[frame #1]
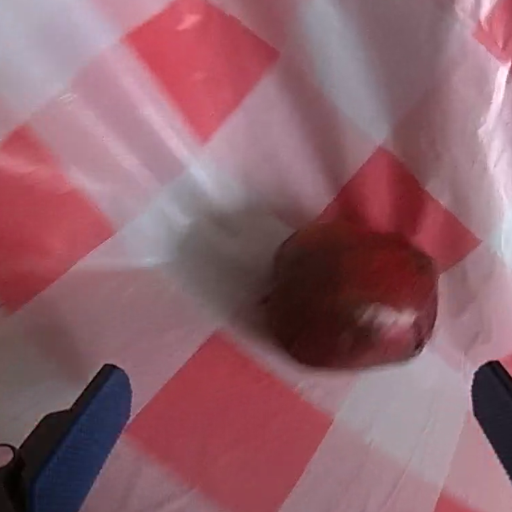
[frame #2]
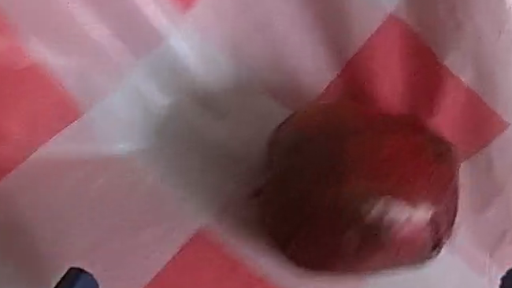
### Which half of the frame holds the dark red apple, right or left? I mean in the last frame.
Right

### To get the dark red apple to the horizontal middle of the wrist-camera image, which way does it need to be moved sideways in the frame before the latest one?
Left

